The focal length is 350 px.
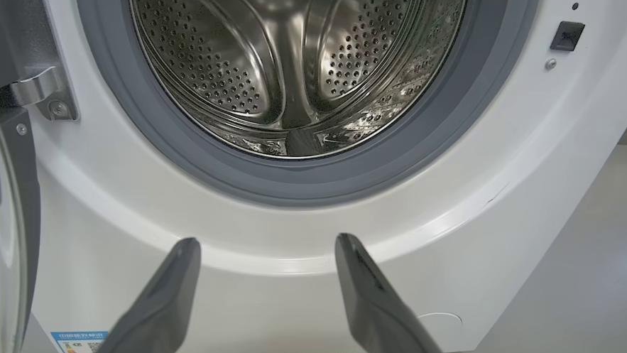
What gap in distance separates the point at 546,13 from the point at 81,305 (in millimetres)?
484

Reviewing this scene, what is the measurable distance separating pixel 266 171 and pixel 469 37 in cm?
20.6

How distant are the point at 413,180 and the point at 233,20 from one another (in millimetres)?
370

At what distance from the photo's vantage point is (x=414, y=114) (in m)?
0.34

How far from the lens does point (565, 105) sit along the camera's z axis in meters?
0.32

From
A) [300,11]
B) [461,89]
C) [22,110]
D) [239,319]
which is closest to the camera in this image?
[22,110]

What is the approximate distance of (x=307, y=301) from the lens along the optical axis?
0.39m

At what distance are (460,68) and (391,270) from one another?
0.21 meters

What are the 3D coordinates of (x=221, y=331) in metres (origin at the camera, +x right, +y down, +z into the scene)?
(-0.108, 0.181, 0.395)

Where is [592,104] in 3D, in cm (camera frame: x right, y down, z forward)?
(23.2, -6.0, 30.9)

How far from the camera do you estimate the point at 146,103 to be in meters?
0.26

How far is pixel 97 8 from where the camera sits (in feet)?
0.69

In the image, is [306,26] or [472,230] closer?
[472,230]

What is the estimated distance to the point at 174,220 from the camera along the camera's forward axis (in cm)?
31.2

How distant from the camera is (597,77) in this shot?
300 millimetres

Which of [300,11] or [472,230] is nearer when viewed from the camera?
[472,230]

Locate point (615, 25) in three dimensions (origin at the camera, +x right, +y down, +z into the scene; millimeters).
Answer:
(230, -115, 281)

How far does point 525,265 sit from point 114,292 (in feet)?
1.48

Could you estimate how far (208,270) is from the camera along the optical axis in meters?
0.33

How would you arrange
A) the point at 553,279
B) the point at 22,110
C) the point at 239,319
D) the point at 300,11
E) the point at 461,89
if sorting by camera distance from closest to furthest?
1. the point at 22,110
2. the point at 461,89
3. the point at 239,319
4. the point at 300,11
5. the point at 553,279

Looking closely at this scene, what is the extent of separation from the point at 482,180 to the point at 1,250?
1.244 ft

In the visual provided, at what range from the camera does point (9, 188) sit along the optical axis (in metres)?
0.17

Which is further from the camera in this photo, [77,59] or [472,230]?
[472,230]
